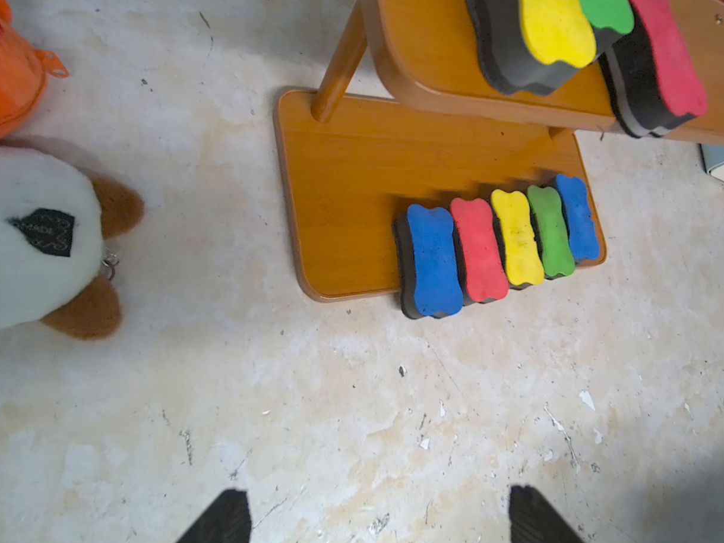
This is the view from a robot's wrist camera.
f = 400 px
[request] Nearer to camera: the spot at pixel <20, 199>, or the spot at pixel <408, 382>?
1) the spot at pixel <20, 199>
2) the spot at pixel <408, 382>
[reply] 1
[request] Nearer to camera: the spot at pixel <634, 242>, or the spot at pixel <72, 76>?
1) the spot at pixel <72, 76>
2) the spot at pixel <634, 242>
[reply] 1
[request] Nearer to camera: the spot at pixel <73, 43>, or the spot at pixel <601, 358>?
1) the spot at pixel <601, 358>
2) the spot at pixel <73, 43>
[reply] 2
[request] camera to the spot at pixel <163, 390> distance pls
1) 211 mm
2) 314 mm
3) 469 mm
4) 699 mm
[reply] 1
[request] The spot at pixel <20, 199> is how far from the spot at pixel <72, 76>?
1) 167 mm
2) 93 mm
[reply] 2
